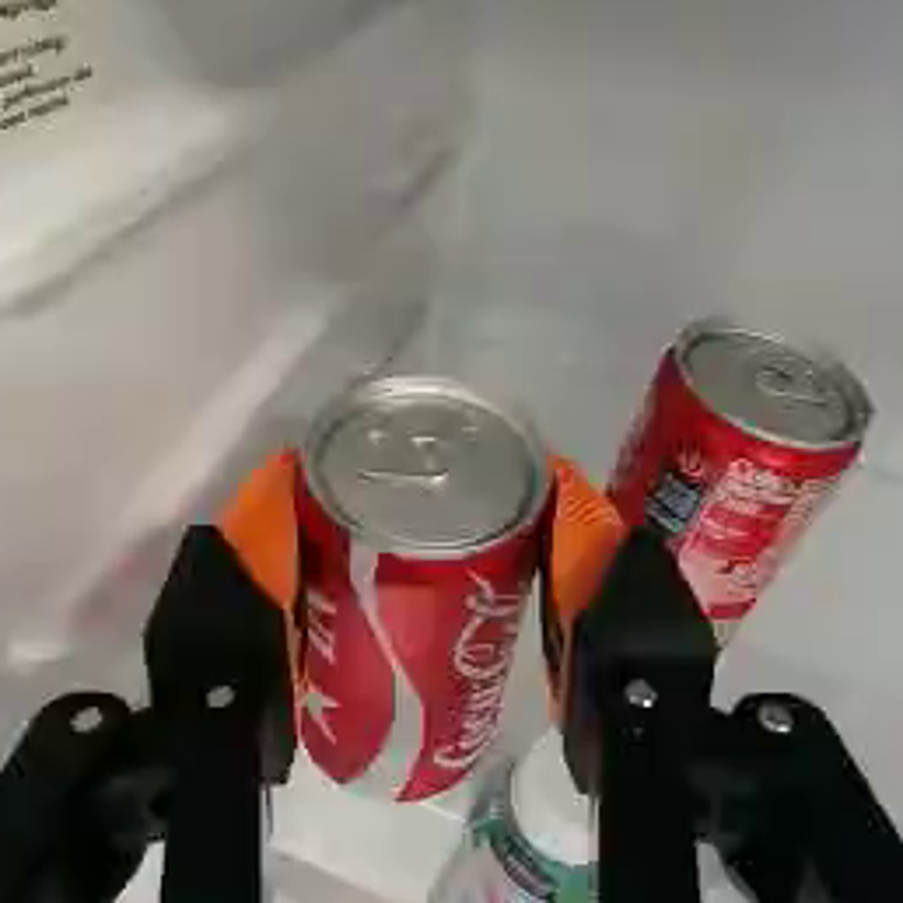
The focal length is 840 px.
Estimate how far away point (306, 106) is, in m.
0.201
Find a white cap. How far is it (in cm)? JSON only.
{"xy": [551, 810], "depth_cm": 26.5}
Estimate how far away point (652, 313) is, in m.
0.387
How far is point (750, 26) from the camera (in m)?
0.314
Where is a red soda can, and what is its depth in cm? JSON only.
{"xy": [418, 477], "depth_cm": 17.9}
